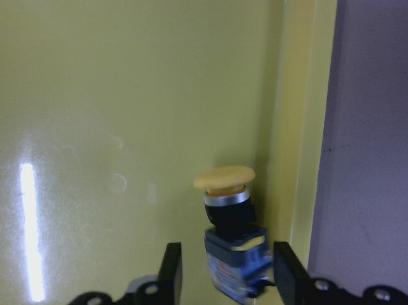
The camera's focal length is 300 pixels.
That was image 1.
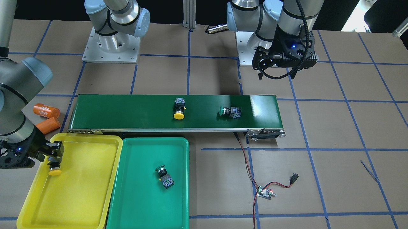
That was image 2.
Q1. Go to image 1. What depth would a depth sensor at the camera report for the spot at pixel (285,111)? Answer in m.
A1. About 0.202 meters from the camera.

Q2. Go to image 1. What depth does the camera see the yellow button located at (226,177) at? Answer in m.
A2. Roughly 0.180 meters from the viewpoint.

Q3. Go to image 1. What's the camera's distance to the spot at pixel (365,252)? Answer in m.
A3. The spot at pixel (365,252) sits about 0.222 meters away.

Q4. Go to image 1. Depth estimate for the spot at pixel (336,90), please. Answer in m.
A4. About 0.212 meters from the camera.

